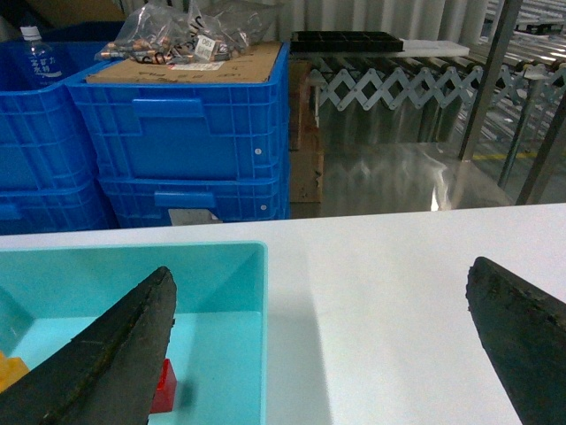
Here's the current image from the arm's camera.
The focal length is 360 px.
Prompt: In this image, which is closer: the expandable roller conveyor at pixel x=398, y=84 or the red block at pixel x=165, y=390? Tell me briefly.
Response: It's the red block.

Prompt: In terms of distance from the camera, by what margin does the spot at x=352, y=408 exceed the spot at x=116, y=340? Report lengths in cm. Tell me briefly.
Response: Approximately 26.4 cm.

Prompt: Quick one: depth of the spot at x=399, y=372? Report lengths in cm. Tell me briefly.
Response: Roughly 36.5 cm from the viewpoint.

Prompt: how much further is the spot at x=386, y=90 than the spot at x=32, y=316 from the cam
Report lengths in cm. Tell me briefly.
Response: I'd say 102.2 cm.

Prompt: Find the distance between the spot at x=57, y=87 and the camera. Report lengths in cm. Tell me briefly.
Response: Depth: 52.0 cm.

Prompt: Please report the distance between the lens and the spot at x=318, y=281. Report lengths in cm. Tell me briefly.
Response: The spot at x=318, y=281 sits about 47.1 cm away.

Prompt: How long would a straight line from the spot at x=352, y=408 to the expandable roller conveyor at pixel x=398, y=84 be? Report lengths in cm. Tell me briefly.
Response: Looks like 140.6 cm.

